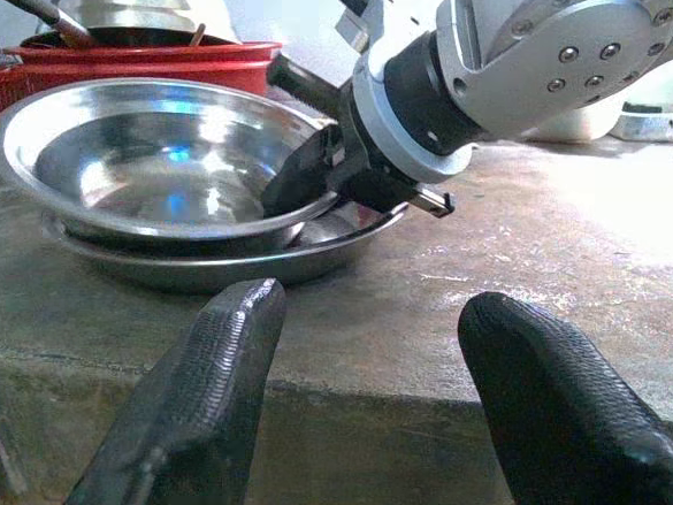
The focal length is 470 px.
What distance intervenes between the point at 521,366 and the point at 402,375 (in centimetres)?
8.8

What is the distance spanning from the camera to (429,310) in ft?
0.66

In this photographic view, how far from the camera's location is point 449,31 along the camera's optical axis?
0.534 feet

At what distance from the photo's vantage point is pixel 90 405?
0.17m

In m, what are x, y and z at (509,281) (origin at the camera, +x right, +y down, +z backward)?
(0.084, 0.014, -0.226)

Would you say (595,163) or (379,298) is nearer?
(379,298)

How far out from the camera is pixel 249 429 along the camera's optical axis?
0.227 feet

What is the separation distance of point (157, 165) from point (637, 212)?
318 millimetres

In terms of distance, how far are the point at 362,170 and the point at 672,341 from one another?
0.452 feet

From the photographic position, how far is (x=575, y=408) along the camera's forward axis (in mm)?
63

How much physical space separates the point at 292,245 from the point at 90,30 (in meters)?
0.30

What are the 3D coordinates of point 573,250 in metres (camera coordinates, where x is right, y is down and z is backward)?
(0.134, -0.001, -0.263)

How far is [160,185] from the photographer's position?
0.824 feet

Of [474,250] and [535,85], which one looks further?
[474,250]

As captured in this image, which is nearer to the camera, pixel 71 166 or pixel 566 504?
pixel 566 504

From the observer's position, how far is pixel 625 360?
6.57 inches

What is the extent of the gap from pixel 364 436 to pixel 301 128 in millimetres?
181

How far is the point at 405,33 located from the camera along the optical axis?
0.676 feet

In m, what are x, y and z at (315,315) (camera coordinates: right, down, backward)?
(-0.009, 0.027, -0.198)

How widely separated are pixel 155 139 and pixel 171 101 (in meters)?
0.02

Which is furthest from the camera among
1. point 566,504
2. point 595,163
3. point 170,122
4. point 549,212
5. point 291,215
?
point 595,163

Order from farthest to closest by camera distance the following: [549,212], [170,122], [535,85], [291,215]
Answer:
[549,212] → [170,122] → [291,215] → [535,85]

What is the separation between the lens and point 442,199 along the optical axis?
23.2 cm
